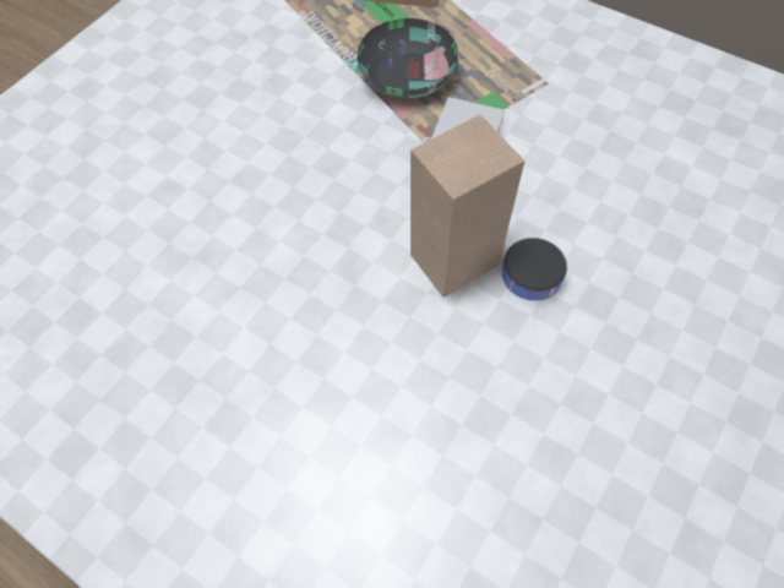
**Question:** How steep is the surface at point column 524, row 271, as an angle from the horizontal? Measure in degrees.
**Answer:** Around 0°.

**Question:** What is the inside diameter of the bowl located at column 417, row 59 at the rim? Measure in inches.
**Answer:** Around 6 inches.

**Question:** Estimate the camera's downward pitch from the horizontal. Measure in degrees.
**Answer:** Around 62°.

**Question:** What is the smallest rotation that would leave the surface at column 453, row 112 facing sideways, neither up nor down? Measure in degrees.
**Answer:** Around 90°.

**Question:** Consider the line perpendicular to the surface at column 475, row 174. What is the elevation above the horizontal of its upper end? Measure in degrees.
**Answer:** Around 90°.

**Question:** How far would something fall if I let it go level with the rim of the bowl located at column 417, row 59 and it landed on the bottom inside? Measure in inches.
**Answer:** Around 2 inches.

